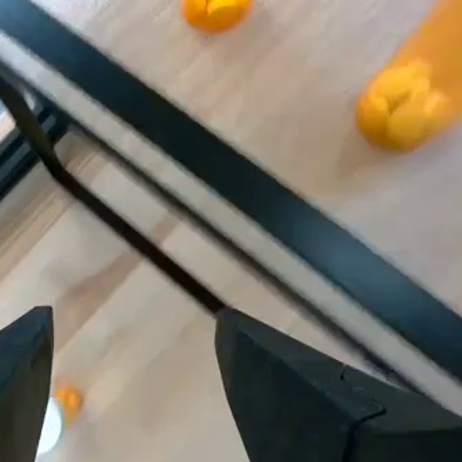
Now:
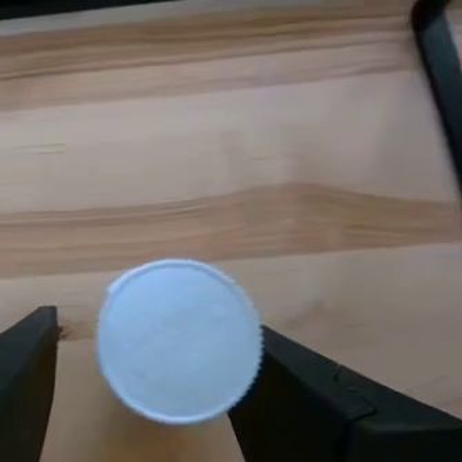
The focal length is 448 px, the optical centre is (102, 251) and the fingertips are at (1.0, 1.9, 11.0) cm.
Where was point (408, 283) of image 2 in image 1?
[136, 296]
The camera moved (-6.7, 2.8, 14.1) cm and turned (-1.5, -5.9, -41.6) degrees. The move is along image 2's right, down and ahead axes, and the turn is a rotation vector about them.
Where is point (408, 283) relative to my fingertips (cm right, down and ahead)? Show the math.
In image 1: (136, 296)
Lens distortion: small
Without the rotation = (136, 296) rotated by (1.5, 5.9, 41.6) degrees = (144, 313)
Disparity in x = 144 - 408 = -264 px
Pixels from centre = 144 - 102 = 42 px
Depth = (focal length * move right - pixels from centre * move ahead) / disparity = (448 * (-6.7) - 42 * 14.1) / (-264) = (-3001.6 - 592.2) / (-264) = -3593.8 / (-264) = 13.6 cm
Right of the camera = (x - centre x) * depth / focal length = (408 - 102) * 13.6 / 448 = 9.3 cm
Down from the camera = (y - centre y) * depth / focal length = (283 - 251) * 13.6 / 448 = 1.0 cm
From the fingertips = (right, down, depth) - fingertips = (9.3, 1.0, 13.6) - (1.0, 1.9, 11.0) = (8.3, -0.9, 2.6) cm
Would closing now pinch that exact spot? no
